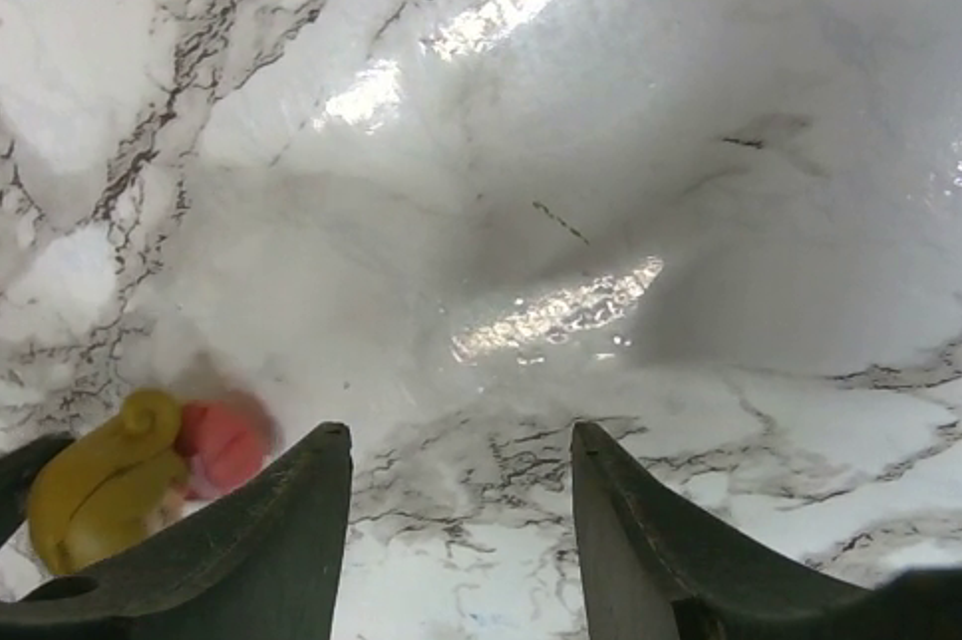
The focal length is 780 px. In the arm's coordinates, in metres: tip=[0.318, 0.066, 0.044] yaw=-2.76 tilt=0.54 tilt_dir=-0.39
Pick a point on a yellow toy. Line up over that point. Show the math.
Yellow toy: at (102, 495)
Where the gripper would land: (518, 365)
Error right in the picture ≈ -0.080 m
Error up in the picture ≈ -0.025 m
Picture right, in the arm's axes = (cos(yaw), sin(yaw)) = (cos(-2.76), sin(-2.76)) = (-0.928, -0.372)
Picture up, in the arm's axes = (-sin(yaw), cos(yaw)) = (0.372, -0.928)
Move = error right × picture right + error up × picture up = -0.080 × (-0.928, -0.372) + (-0.025) × (0.372, -0.928) = (0.065, 0.053) m
New position = tip + move = (0.318, 0.066) + (0.065, 0.053) = (0.383, 0.119) m
Length of the move = √(0.065² + 0.053²) = 0.084 m
Lined up already (within 0.02 m)? 0.084 ≥ 0.02, so no
